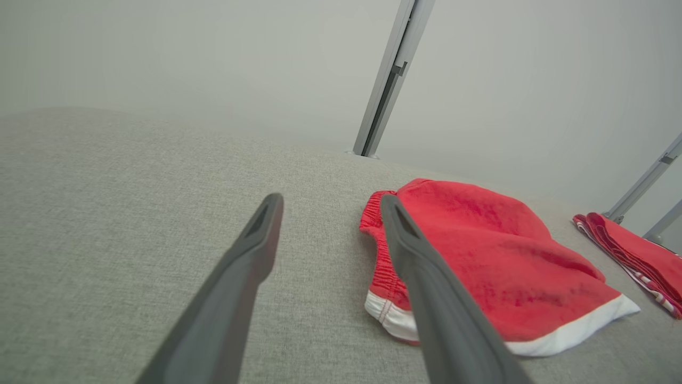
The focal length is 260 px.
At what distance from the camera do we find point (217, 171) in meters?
0.29

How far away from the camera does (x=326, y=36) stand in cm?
59.1

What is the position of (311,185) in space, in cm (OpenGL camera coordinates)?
(-3.5, -0.4, -31.5)

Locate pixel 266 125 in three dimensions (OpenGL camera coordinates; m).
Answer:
(-0.198, 0.151, -0.686)

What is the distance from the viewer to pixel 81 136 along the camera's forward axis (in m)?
0.30

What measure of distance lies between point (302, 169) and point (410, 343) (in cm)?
23.2

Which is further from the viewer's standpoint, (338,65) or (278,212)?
(338,65)

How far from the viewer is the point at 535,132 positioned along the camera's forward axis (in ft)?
2.56

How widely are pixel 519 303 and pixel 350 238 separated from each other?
0.481 feet

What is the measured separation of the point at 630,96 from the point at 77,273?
123.8 cm

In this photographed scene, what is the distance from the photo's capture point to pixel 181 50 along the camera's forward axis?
0.57 m

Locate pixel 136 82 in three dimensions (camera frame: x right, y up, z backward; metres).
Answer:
(-0.483, 0.234, -0.595)

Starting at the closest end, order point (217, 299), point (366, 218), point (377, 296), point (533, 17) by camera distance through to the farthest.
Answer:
point (217, 299) → point (377, 296) → point (366, 218) → point (533, 17)

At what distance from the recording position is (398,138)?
2.486ft

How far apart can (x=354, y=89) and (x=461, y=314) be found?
0.66m

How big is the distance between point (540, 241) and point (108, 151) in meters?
0.45

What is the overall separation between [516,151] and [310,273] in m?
0.85

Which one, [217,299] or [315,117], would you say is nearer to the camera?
[217,299]

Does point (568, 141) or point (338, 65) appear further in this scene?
point (568, 141)

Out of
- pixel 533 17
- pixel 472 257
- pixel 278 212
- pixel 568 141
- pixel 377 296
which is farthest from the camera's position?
pixel 568 141

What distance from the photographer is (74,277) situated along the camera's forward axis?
0.524ft

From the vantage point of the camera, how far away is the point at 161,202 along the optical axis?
0.23 metres

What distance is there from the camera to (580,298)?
8.74 inches
